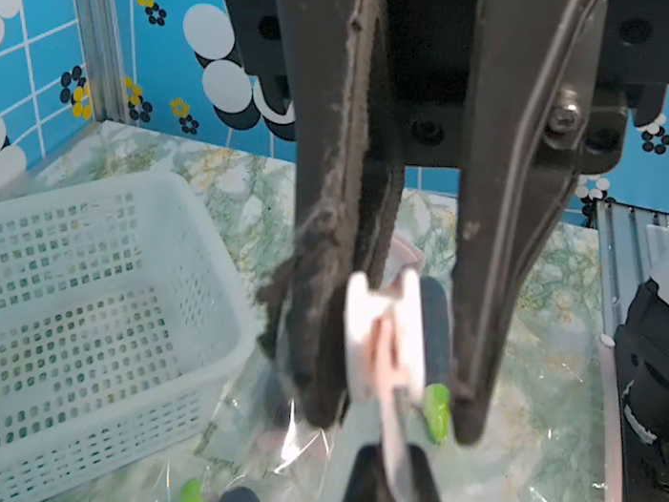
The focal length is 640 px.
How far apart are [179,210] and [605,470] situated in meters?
0.443

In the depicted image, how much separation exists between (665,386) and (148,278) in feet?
1.661

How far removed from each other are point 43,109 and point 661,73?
92.1cm

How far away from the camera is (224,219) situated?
799 mm

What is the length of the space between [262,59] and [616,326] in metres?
0.642

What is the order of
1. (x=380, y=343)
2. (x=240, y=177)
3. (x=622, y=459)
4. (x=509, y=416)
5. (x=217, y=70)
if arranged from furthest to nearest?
(x=217, y=70) > (x=240, y=177) > (x=509, y=416) > (x=622, y=459) > (x=380, y=343)

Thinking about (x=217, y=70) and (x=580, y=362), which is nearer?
(x=580, y=362)

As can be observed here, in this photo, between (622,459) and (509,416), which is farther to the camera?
(509,416)

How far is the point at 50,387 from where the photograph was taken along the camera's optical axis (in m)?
0.620

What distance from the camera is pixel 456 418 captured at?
87mm

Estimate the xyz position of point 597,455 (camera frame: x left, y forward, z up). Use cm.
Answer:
(-23.1, 58.4, -16.1)

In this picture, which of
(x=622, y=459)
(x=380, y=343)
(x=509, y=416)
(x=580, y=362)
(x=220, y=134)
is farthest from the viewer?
(x=220, y=134)

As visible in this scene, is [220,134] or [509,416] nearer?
[509,416]

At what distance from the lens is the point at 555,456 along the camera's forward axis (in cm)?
58.4

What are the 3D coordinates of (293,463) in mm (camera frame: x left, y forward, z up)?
(30, 578, -158)

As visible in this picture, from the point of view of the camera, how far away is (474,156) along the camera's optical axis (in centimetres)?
9.0

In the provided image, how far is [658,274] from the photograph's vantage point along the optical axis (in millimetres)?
501

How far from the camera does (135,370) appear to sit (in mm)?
637

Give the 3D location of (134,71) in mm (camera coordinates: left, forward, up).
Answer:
(306, 980, 265)

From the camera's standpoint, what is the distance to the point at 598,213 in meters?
0.835

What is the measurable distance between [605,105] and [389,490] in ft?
0.309

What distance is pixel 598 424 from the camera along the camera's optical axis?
607 millimetres

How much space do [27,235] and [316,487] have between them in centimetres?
35.3
